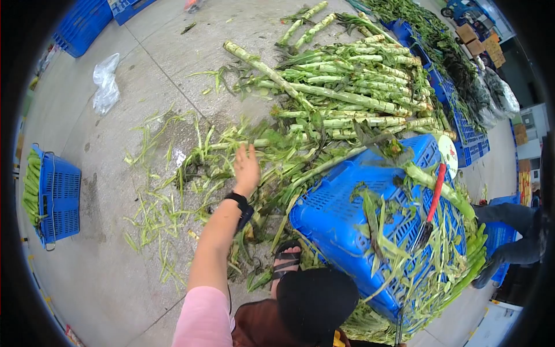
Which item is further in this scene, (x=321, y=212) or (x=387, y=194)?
(x=321, y=212)

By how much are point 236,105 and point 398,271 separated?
0.751 metres

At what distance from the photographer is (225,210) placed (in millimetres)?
367

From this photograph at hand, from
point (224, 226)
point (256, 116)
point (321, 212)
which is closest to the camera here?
point (224, 226)

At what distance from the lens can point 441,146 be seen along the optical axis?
585 millimetres

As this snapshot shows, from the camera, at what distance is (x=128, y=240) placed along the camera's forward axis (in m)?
0.534

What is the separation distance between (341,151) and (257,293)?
0.659 metres

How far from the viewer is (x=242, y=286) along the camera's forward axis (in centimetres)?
59.9

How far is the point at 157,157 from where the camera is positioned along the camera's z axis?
585mm

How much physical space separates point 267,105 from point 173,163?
43.5cm

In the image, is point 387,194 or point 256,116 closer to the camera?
point 387,194

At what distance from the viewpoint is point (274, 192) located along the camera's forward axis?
0.628 metres

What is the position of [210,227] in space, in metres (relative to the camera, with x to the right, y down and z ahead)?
(-0.143, 0.098, 0.312)

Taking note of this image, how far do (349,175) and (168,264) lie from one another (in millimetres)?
804

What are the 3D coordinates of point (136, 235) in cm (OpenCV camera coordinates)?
(-65.6, 25.9, 54.8)

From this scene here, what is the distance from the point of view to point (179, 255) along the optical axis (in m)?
0.571

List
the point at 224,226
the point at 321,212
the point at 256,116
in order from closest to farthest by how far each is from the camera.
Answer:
the point at 224,226 < the point at 321,212 < the point at 256,116

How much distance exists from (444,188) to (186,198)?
0.809 metres

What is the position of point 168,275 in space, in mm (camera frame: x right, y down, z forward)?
(-502, 426, 558)

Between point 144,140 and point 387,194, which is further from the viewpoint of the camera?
point 144,140

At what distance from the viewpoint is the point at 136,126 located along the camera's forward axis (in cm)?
58.0

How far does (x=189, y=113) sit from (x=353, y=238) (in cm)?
71.1

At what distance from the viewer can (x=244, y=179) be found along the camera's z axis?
0.470m
